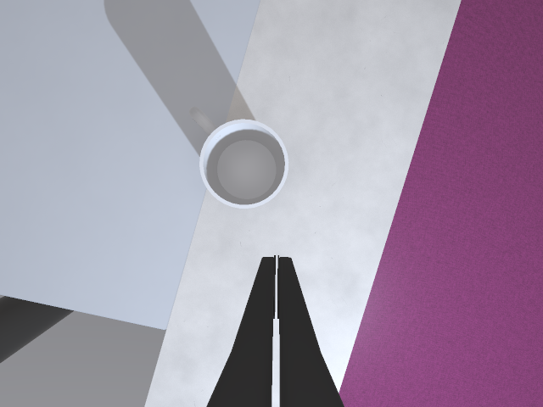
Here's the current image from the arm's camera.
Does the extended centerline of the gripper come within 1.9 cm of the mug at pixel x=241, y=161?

No

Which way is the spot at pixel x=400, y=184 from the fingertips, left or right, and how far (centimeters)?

14.1 cm to the right

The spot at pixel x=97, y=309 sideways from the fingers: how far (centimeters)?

19.9 cm to the left

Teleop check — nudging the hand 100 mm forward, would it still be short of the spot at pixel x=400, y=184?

Yes

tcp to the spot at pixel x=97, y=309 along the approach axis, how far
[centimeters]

15.1 cm

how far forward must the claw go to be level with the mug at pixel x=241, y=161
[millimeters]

216 mm

